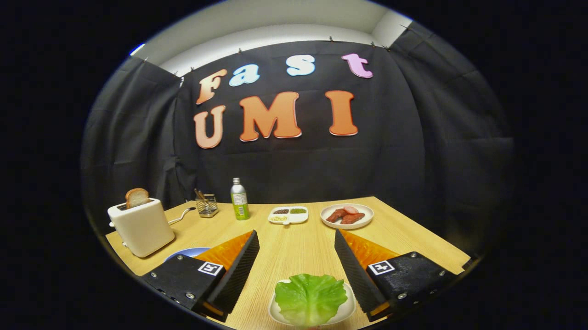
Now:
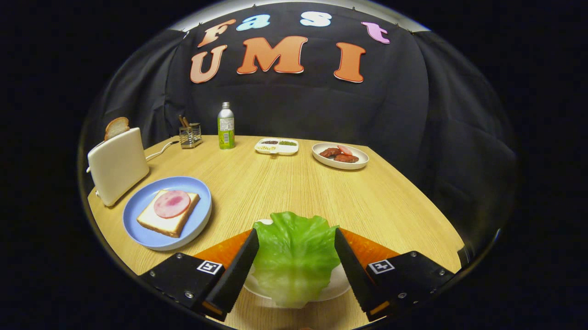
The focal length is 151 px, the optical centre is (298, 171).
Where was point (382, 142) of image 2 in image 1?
[388, 187]
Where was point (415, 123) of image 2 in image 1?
[415, 159]
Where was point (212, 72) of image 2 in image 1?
[217, 138]
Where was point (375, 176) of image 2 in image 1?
[380, 228]
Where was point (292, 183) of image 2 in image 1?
[306, 251]
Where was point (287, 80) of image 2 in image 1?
[289, 145]
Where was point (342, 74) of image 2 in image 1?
[338, 129]
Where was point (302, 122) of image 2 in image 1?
[309, 184]
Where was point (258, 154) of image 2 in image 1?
[272, 224]
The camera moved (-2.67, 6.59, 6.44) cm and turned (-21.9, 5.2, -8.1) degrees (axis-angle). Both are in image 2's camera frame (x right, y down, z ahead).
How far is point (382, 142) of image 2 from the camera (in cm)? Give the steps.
Match in image 1: (388, 187)
Lens distortion: too large to triangulate
Estimated depth ≈ 76.6 cm
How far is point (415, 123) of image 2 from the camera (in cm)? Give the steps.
Match in image 1: (415, 159)
Lens distortion: too large to triangulate
Estimated depth ≈ 62.8 cm
